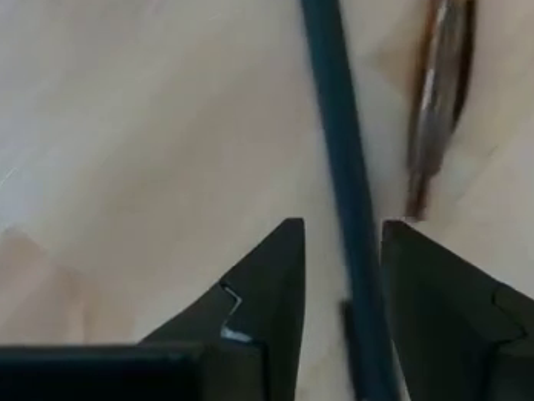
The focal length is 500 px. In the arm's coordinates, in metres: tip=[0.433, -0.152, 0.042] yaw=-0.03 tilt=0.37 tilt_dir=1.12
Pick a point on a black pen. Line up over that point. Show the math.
Black pen: at (338, 149)
Where the gripper would land: (321, 224)
Gap right in the picture ~ 0.003 m
Gap up in the picture ~ 0.020 m
Picture right, in the arm's axes = (cos(yaw), sin(yaw)) = (cos(-0.03), sin(-0.03)) = (1.000, -0.030)
Picture up, in the arm's axes = (-sin(yaw), cos(yaw)) = (0.030, 1.000)
Move = gap right * picture right + gap up * picture up = 0.003 * (1.000, -0.030) + 0.020 * (0.030, 1.000) = (0.004, 0.020) m
New position = tip + move = (0.433, -0.152) + (0.004, 0.020) = (0.437, -0.132) m
Length of the move = sqrt(0.004**2 + 0.020**2) = 0.02040 m
Lined up before the move (within 0.02 m)? 0.02040 >= 0.02, so no
